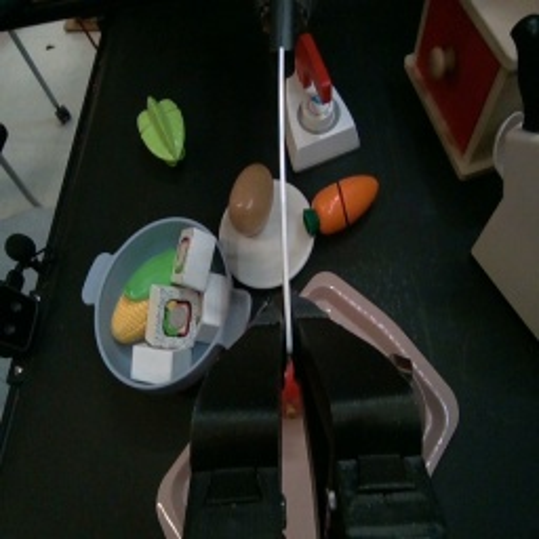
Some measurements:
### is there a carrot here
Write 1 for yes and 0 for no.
1

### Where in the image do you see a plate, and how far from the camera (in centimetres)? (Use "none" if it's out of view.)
column 257, row 260, 34 centimeters

